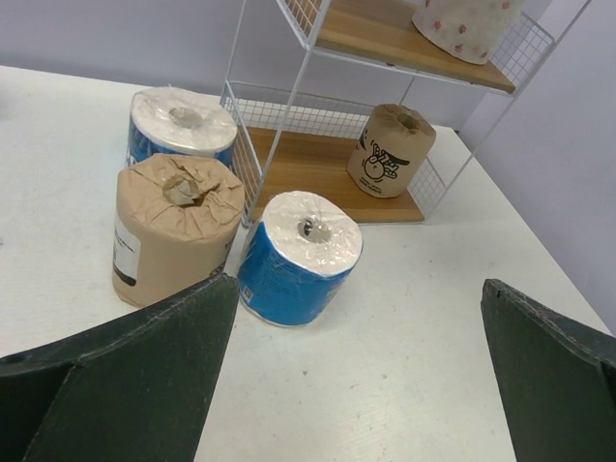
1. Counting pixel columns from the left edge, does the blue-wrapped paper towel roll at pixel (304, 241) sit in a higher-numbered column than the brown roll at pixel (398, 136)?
no
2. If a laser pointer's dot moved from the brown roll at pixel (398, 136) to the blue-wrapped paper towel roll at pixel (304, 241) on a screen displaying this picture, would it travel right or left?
left
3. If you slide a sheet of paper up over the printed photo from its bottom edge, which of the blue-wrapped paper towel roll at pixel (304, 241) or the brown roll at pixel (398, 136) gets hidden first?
the blue-wrapped paper towel roll
